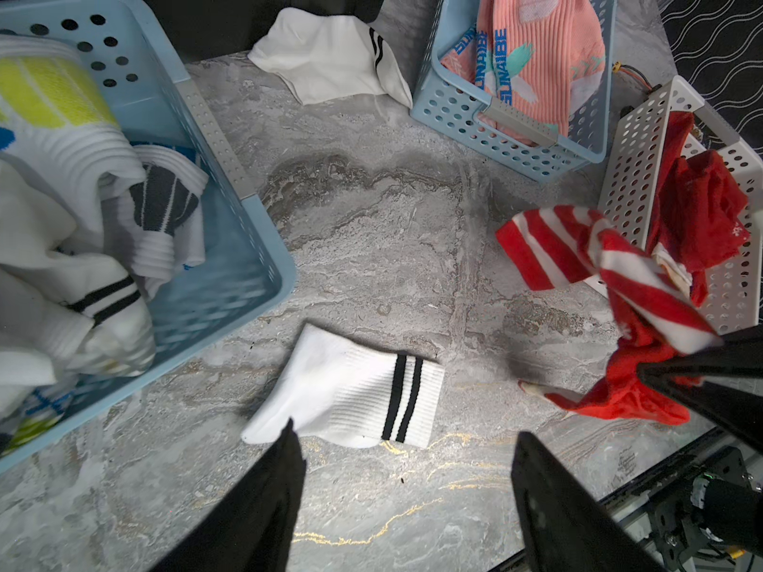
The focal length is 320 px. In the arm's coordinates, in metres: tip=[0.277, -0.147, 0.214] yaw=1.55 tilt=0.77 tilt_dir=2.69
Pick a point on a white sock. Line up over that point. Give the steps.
White sock: pixel (357, 396)
Where the gripper would land: (324, 386)
Error right in the picture ~ 0.028 m
Error up in the picture ~ -0.009 m
Picture right, in the arm's axes = (cos(yaw), sin(yaw)) = (cos(1.55), sin(1.55)) = (0.021, 1.000)
Picture up, in the arm's axes = (-sin(yaw), cos(yaw)) = (-1.000, 0.021)
Move = error right * picture right + error up * picture up = 0.028 * (0.021, 1.000) + (-0.009) * (-1.000, 0.021) = (0.010, 0.028) m
Goal = tip + move = (0.277, -0.147) + (0.010, 0.028) = (0.287, -0.119) m
Length of the move = sqrt(0.010**2 + 0.028**2) = 0.030 m
Lined up already (within 0.02 m)? 0.030 >= 0.02, so no
